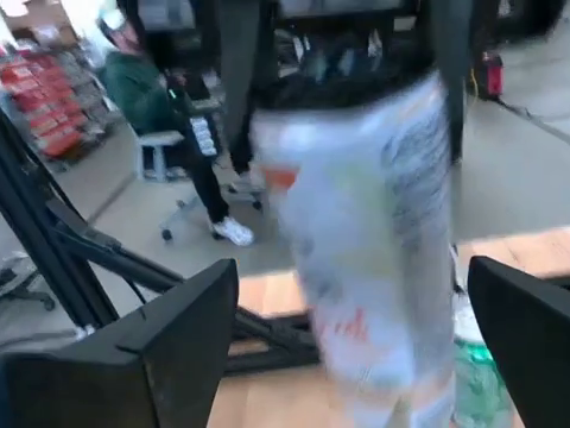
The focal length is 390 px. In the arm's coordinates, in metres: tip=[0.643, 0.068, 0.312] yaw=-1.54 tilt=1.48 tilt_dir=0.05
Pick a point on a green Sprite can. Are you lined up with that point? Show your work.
Green Sprite can: at (483, 400)
Going straight down, the gripper lands at: (352, 278)
Error right in the picture ≈ 0.091 m
Error up in the picture ≈ 0.143 m (as if seen from straight overhead; perspective puts the point's pixel below the landing spot)
Picture right, in the arm's axes = (cos(yaw), sin(yaw)) = (cos(-1.54), sin(-1.54)) = (0.031, -1.000)
Picture up, in the arm's axes = (-sin(yaw), cos(yaw)) = (1.000, 0.031)
Move = error right × picture right + error up × picture up = 0.091 × (0.031, -1.000) + 0.143 × (1.000, 0.031) = (0.146, -0.087) m
New position = tip + move = (0.643, 0.068) + (0.146, -0.087) = (0.789, -0.019) m
Length of the move = √(0.146² + (-0.087)²) = 0.170 m
Lined up (within 0.02 m)? 0.170 ≥ 0.02, so no
